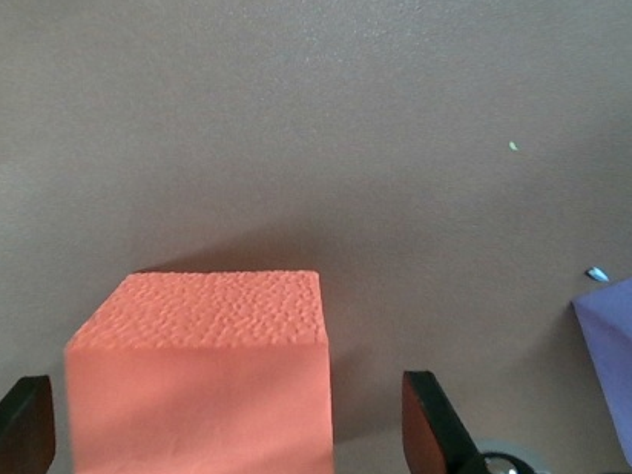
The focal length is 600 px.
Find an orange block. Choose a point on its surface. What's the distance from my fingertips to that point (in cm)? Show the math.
Where the fingertips would meet: pixel (228, 384), depth: about 16.4 cm
Orange block: pixel (200, 402), depth: about 12.8 cm
Ahead = object depth - fingertip depth = 12.8 - 16.4 = -3.6 cm
Right of the fingertips: about -0.4 cm
Down from the fingertips: about -0.9 cm
Total distance = sqrt(ahead^2 + right^2 + down^2) = sqrt((-3.6)^2 + (-0.4)^2 + (-0.9)^2) = 3.7 cm
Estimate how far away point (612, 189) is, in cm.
18.1
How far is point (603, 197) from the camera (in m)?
0.182
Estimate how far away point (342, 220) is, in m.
0.184
